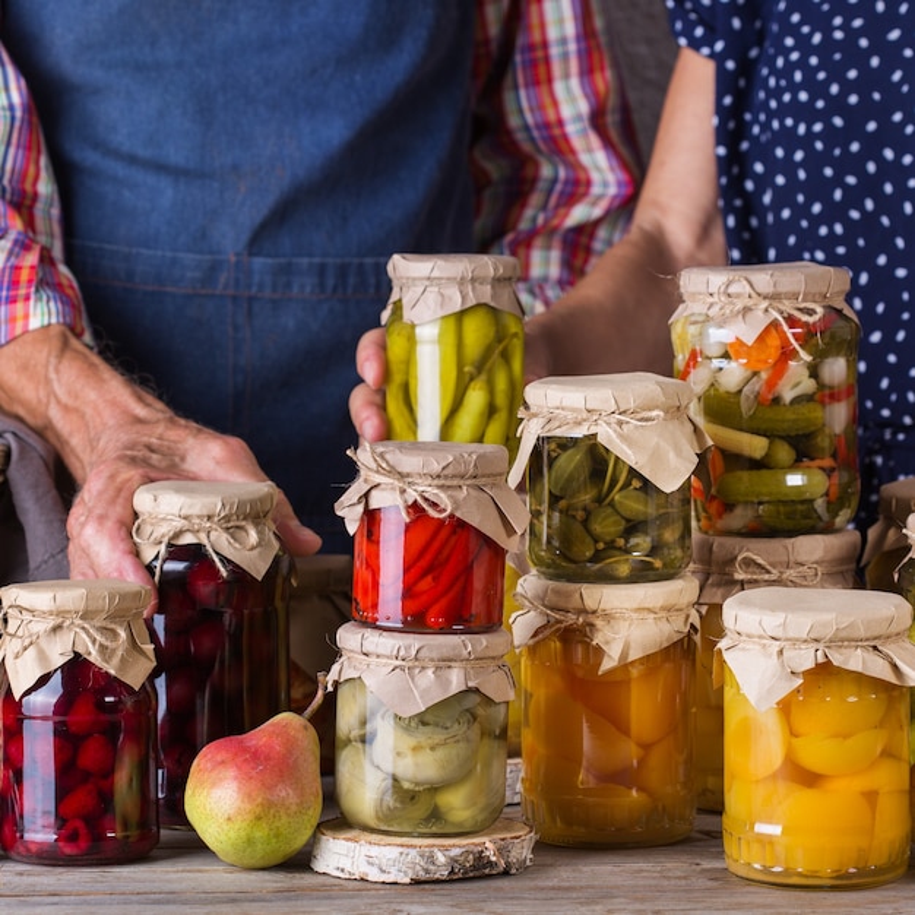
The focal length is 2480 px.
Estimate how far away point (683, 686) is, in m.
1.292
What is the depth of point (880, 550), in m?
1.367
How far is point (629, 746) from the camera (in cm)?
127.3
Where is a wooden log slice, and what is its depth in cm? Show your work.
Pixel: (420, 852)
Edges: (312, 855), (531, 852)
Span in the image = √((531 − 312)² + (855 − 852)²) = 219 px
True span ≈ 10.9 cm
Depth = focal length × true span ÷ span in the image = 2480 × 10.9 ÷ 219 = 123.4 cm
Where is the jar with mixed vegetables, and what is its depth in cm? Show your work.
Pixel: (771, 396)
Edges: (759, 265), (785, 534)
Span in the image = √((785 − 759)² + (534 − 265)²) = 270 px
True span ≈ 14.4 cm
Depth = focal length × true span ÷ span in the image = 2480 × 14.4 ÷ 270 = 132.3 cm
